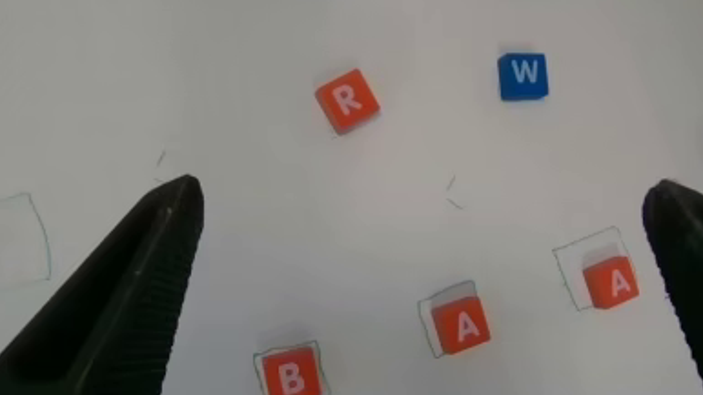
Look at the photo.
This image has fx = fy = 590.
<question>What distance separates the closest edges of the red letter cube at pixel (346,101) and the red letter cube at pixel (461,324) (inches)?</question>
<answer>4.9 inches</answer>
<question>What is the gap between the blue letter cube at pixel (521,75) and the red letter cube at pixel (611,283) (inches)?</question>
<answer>4.8 inches</answer>
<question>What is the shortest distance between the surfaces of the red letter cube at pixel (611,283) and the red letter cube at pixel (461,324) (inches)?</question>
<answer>3.4 inches</answer>
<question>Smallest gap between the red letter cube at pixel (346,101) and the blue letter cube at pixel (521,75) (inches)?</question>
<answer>3.6 inches</answer>
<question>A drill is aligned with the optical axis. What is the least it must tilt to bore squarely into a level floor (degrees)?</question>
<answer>15°</answer>
